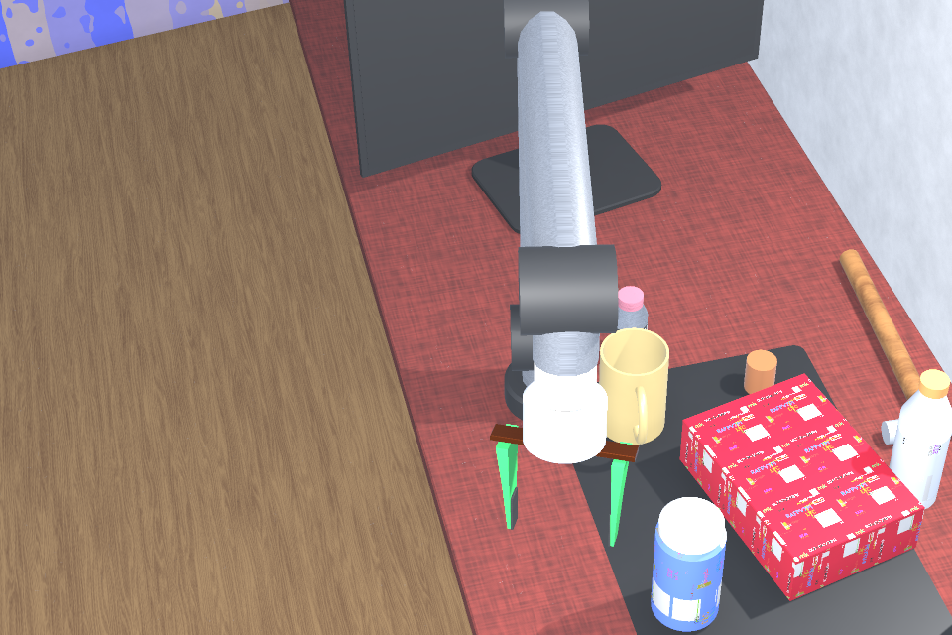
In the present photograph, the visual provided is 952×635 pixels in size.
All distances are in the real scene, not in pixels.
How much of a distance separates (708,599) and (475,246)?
0.659 meters

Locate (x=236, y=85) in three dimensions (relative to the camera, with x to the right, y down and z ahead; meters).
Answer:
(-0.539, -0.521, 3.793)

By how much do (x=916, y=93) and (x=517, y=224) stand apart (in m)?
0.689

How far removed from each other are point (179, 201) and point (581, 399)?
85.00 inches

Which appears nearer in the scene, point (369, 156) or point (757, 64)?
point (369, 156)

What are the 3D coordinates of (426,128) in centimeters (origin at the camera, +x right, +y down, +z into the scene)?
(-6.1, -23.6, 210.4)

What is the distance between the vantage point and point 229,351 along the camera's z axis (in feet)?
10.356

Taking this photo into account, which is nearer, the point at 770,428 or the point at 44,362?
the point at 770,428

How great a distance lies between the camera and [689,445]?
1.855m

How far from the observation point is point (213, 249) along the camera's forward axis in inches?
132.90

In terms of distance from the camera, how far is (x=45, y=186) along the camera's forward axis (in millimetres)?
3544

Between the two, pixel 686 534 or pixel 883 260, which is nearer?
pixel 686 534

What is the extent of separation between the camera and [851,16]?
8.716 ft

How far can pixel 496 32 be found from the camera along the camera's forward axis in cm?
205.6

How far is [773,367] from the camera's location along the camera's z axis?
6.358 feet

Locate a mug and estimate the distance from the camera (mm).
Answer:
(635, 392), 1855 mm

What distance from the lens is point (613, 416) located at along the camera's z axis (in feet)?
6.210

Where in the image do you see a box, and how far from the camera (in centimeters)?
(800, 485), 177.4 centimeters

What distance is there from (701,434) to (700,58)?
618 mm
